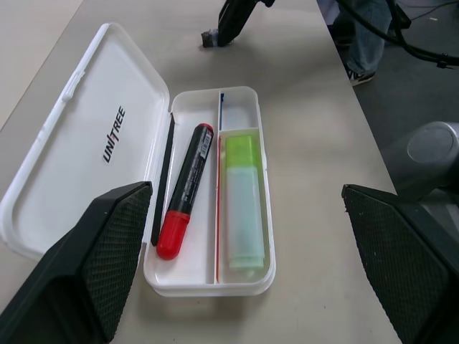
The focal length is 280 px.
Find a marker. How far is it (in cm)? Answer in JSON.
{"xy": [181, 206], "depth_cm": 20.8}
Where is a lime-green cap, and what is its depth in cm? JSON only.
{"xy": [239, 148], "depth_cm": 23.5}
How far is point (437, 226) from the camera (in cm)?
6.6
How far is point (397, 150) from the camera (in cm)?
41.9
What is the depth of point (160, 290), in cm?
18.3
